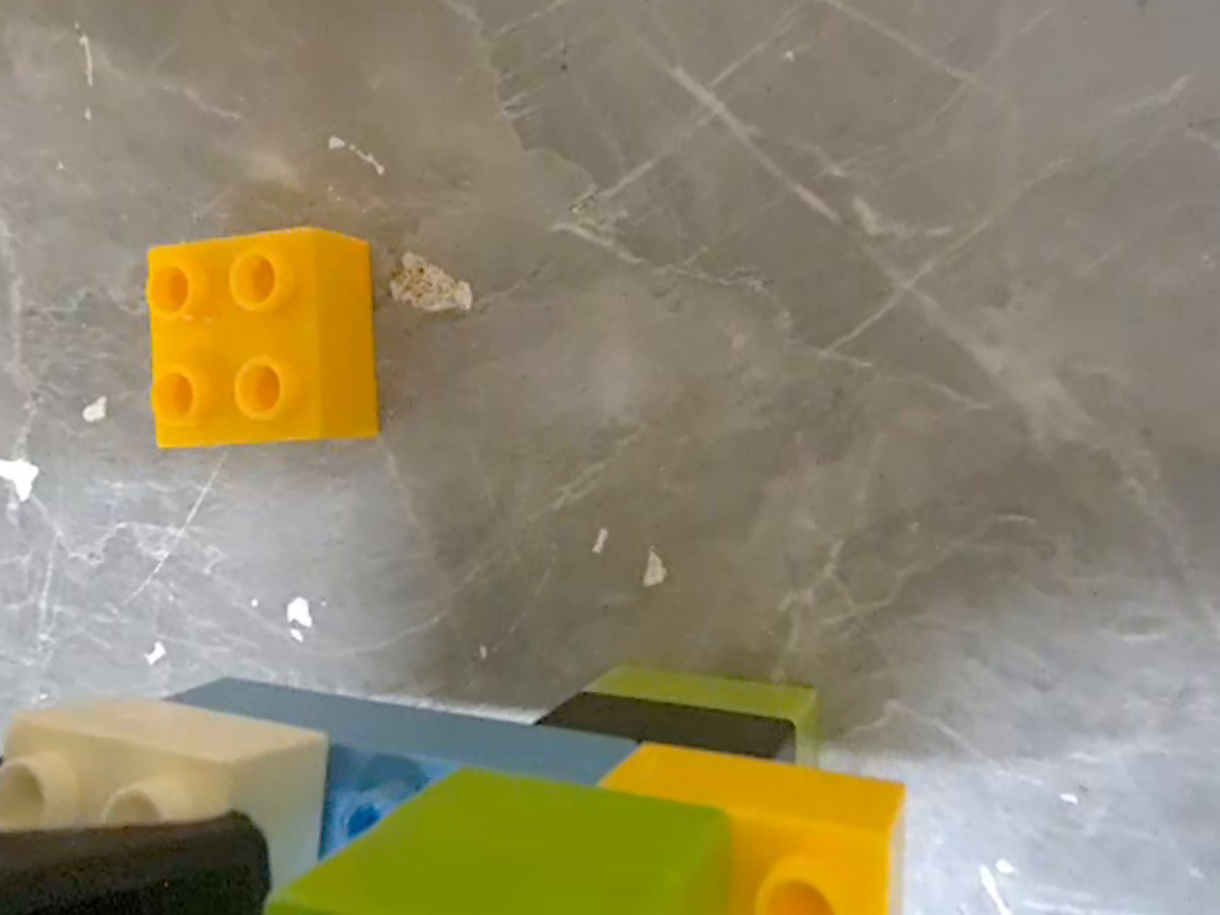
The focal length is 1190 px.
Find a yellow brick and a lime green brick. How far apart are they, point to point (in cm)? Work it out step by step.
Yellow brick: pixel (266, 368), depth ≈ 17.7 cm
Lime green brick: pixel (730, 694), depth ≈ 16.6 cm
Gap in the image plane ≈ 7.9 cm
Depth gap = 17.7 − 16.6 = 1.1 cm
Total distance = √(gap in the image plane² + depth gap²) = √(7.9² + 1.1²) = 8.0 cm
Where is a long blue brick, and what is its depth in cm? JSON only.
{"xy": [398, 746], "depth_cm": 13.5}
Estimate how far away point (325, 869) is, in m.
0.10
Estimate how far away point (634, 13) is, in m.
0.18
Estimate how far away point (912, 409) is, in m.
0.17
